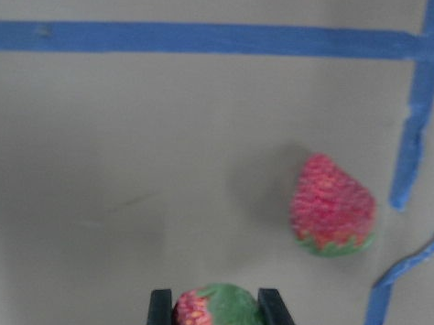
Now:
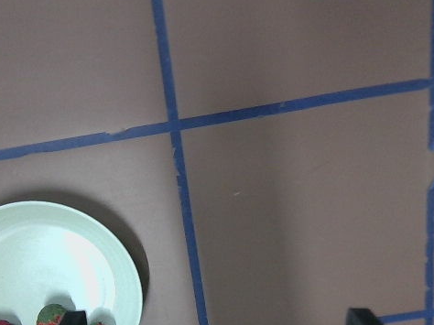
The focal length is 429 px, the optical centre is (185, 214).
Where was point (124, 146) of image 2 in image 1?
out of view
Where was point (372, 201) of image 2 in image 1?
[250, 291]
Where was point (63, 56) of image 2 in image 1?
out of view
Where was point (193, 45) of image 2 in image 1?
out of view
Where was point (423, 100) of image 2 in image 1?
[405, 87]
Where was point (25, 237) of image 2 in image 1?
out of view
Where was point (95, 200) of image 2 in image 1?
out of view
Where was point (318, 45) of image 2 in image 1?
out of view
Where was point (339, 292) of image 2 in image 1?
out of view
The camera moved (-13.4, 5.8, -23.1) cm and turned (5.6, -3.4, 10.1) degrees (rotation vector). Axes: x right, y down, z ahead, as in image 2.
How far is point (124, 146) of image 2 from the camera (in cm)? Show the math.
Same point in image 1: out of view, so can't triangulate
Estimated depth ≈ 39.8 cm
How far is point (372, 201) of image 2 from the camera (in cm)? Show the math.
Same point in image 1: (250, 291)
Lens distortion: small
Corrected for the turn = (250, 291) rotated by (-5.6, 3.4, -10.1) degrees = (295, 321)
Disparity in y = 321 − 201 = 120 px
Pixels from centre = 321 − 214 = 107 px
Depth = (focal length × move down − pixels from centre × move ahead) ÷ disparity = (429 × 5.8 − 107 × (-23.1)) ÷ 120 = (2488.2 − (-2471.7)) ÷ 120 = 4959.9 ÷ 120 = 41.3 cm
